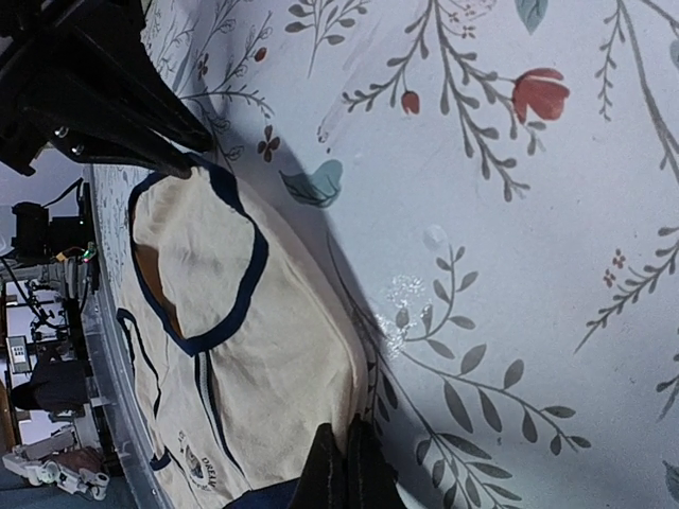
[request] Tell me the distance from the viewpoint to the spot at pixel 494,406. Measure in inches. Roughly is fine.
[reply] 3 inches
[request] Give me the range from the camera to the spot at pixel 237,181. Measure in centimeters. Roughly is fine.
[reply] 12 centimeters
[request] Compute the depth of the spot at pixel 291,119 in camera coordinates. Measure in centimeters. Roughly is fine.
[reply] 11 centimeters
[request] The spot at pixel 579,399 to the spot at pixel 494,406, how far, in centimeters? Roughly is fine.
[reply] 2 centimeters
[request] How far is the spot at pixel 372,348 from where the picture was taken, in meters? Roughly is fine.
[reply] 0.09 meters
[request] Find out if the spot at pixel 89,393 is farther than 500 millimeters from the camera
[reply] yes
